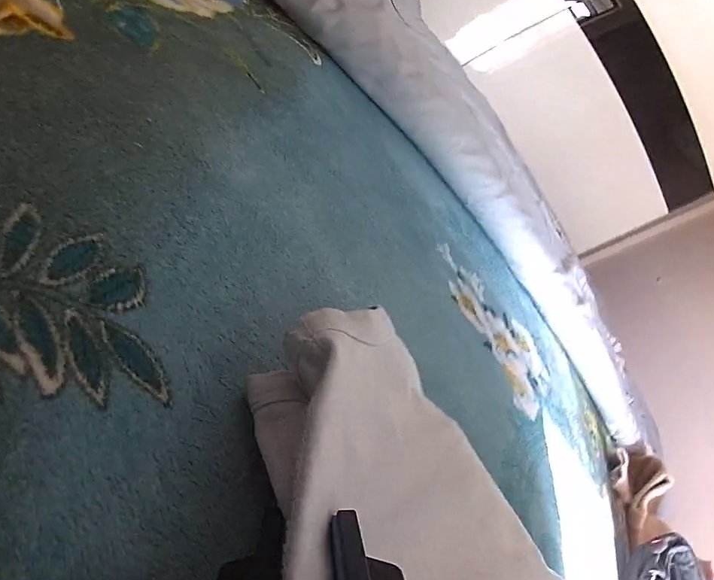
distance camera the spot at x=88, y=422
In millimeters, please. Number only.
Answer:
98
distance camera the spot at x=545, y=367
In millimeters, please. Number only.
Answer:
532
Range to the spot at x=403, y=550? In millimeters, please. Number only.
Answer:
135
